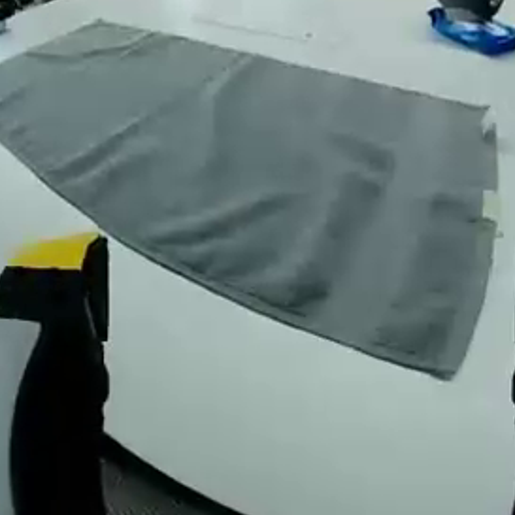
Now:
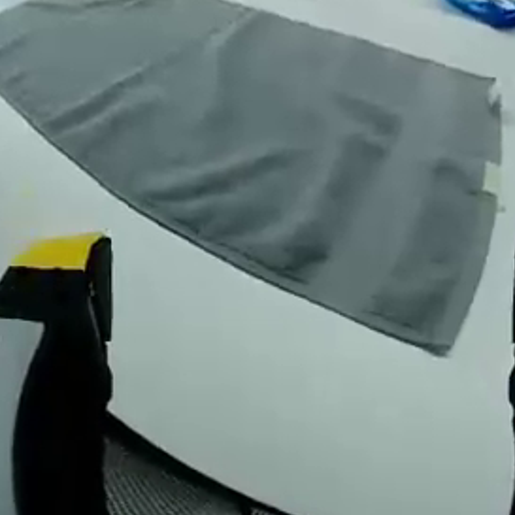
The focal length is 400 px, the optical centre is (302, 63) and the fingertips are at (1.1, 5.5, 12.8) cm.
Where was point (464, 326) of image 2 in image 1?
[468, 355]
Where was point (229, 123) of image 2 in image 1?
[225, 170]
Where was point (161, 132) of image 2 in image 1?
[158, 183]
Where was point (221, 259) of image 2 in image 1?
[226, 298]
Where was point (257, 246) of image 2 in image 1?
[260, 285]
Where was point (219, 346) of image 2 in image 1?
[226, 380]
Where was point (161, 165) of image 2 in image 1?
[158, 215]
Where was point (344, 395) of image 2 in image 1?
[350, 422]
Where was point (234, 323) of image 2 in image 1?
[240, 358]
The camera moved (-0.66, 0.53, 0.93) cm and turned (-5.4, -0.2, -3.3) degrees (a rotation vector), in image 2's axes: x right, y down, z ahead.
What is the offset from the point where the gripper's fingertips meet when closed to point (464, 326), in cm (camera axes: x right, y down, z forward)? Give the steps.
Match in image 1: (468, 355)
Lens distortion: noticeable, but triangulation still works here
Corrected for the turn = (468, 355) rotated by (5.4, 0.2, 3.3) degrees = (444, 309)
Parallax in x = 444 − 464 = -20 px
Pixels from centre = 444 − 302 = 142 px
Depth = (focal length × move right − pixels from centre × move ahead) ÷ parallax = (400 × (-0.66) − 142 × 0.93) ÷ (-20) = (-264 − 132.06) ÷ (-20) = -396.06 ÷ (-20) = 19.8 cm
Right of the camera ≈ 10.3 cm
Down from the camera ≈ 16.7 cm
From the fingertips = (right, down, depth) − fingertips = (10.3, 16.7, 19.8) − (1.1, 5.5, 12.8) = (9.2, 11.2, 7.0) cm
Between the fingers? no
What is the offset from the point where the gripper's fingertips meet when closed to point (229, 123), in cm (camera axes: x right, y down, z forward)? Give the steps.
Match in image 1: (225, 170)
Lens distortion: small
Corrected for the turn = (225, 170) rotated by (5.4, 0.2, 3.3) degrees = (223, 126)
Parallax in x = 223 − 229 = -6 px, too small to triangulate
Depth by eye ≈ 34.2 cm
Right of the camera ≈ -6.4 cm
Down from the camera ≈ 5.2 cm
From the fingertips = (right, down, depth) − fingertips = (-6.4, 5.2, 34.2) − (1.1, 5.5, 12.8) = (-7.5, -0.3, 21.4) cm
Between the fingers? no
